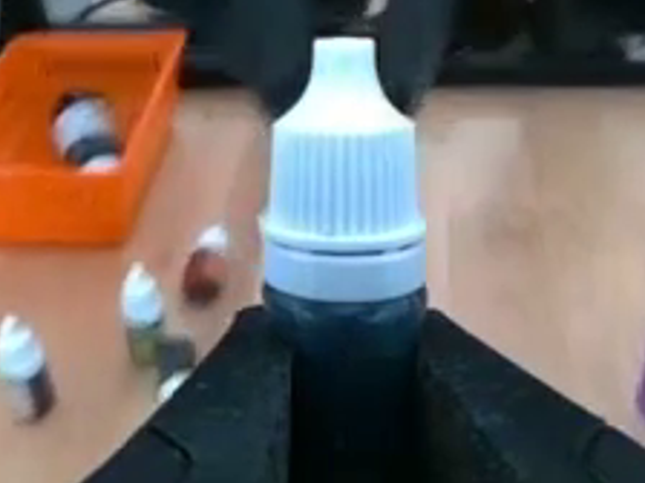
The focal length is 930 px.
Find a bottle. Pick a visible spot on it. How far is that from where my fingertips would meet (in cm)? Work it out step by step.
Where the fingertips would meet: pixel (337, 348), depth ≈ 10.9 cm
Bottle: pixel (341, 222), depth ≈ 9.3 cm
Ahead = object depth − fingertip depth = 9.3 − 10.9 = -1.6 cm
Right of the fingertips ≈ -0.1 cm
Down from the fingertips ≈ -1.5 cm
Straight-line distance = √(ahead² + right² + down²) = √((-1.6)² + (-0.1)² + (-1.5)²) = 2.2 cm
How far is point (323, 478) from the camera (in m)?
0.094
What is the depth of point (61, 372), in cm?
42.5
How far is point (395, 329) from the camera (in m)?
0.093
